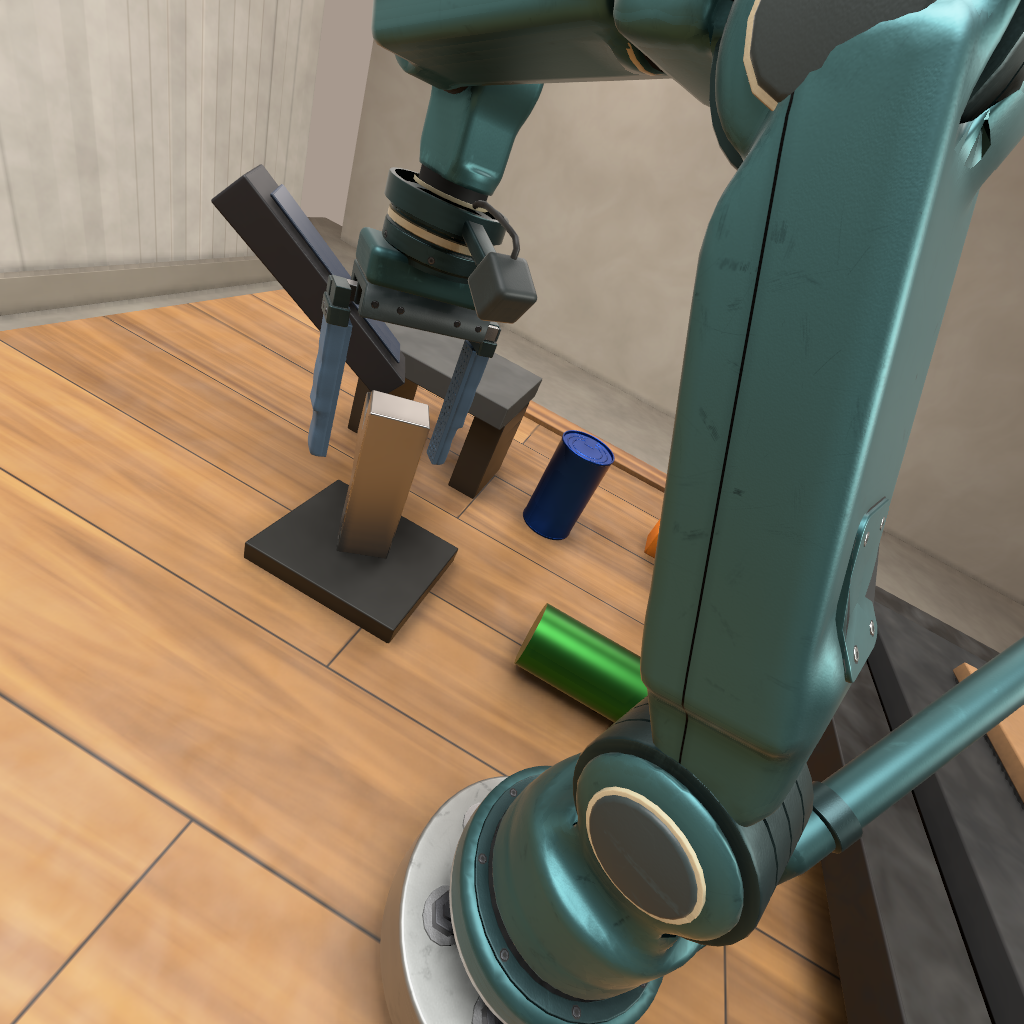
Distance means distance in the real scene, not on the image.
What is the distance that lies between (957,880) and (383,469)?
0.567 m

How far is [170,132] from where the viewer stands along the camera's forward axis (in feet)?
6.608

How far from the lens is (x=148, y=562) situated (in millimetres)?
428

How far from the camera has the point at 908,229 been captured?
0.315 feet

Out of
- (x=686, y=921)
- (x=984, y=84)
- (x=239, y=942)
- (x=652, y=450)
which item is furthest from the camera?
(x=652, y=450)

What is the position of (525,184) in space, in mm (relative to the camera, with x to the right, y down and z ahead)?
(90, -2177, 3335)

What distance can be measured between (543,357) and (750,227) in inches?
145.81

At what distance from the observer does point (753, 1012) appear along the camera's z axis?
1.138 feet

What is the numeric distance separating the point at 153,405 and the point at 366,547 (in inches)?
12.73

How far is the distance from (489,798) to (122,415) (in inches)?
22.03

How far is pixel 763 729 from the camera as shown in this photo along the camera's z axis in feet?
0.437

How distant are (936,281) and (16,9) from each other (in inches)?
98.08

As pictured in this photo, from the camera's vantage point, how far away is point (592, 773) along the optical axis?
182 millimetres

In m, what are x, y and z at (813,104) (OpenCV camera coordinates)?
(0.061, -0.083, 0.102)

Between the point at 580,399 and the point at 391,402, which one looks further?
the point at 580,399

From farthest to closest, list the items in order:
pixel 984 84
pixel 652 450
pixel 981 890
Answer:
pixel 652 450
pixel 981 890
pixel 984 84

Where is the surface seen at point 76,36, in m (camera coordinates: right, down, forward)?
(-1.400, -1.529, 1.613)

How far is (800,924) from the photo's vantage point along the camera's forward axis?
40.6 cm

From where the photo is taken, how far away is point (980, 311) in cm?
287.3

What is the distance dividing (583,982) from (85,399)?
67.4 cm

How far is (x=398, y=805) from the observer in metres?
0.360

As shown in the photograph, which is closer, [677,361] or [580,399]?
[580,399]

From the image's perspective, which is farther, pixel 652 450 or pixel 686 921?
pixel 652 450
